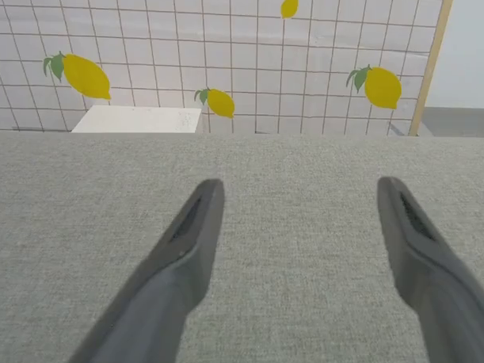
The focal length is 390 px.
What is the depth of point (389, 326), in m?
0.161
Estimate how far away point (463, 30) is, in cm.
95.2
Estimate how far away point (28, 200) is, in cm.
22.4
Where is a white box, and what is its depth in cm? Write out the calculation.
Position in the image: (140, 120)
Endpoints: (82, 118), (199, 119)
Span in the image = √((199 - 82)² + (119 - 118)²) = 117 px
Actual span ≈ 22.8 cm
Depth = focal length × actual span / span in the image = 390 × 22.8 / 117 = 76.0 cm
